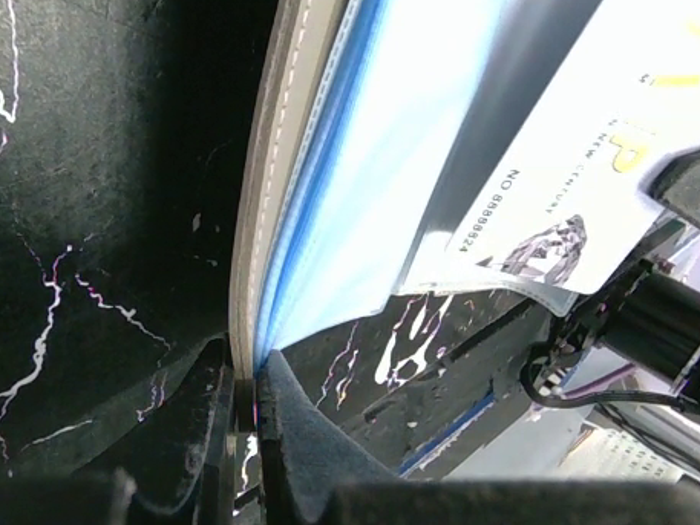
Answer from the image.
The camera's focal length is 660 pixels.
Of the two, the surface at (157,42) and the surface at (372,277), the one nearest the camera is the surface at (157,42).
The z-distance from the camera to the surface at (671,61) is sixteen centimetres.
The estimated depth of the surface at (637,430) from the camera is seventy-seven centimetres.
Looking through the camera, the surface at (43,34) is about nine centimetres away.
